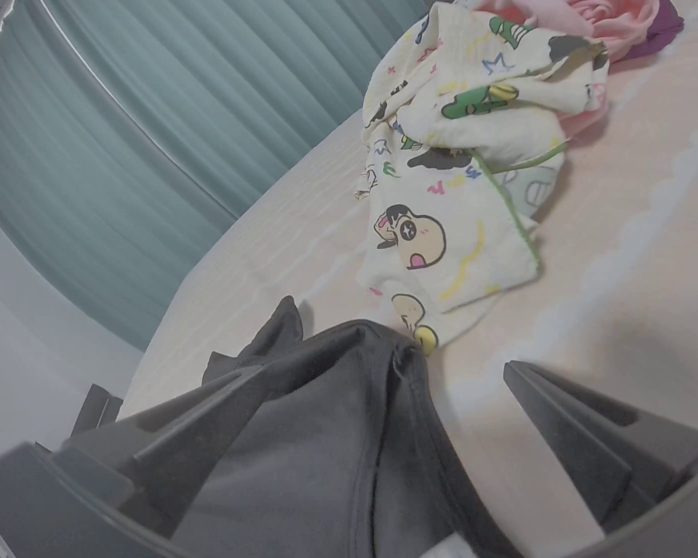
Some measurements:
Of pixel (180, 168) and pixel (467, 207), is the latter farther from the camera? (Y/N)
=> N
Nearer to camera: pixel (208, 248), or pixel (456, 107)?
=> The closer one is pixel (456, 107).
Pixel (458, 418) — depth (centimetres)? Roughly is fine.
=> Its depth is about 10 cm.
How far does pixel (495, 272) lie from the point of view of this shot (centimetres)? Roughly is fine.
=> Its depth is about 10 cm.
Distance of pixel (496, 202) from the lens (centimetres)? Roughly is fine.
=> Somewhere near 10 cm.
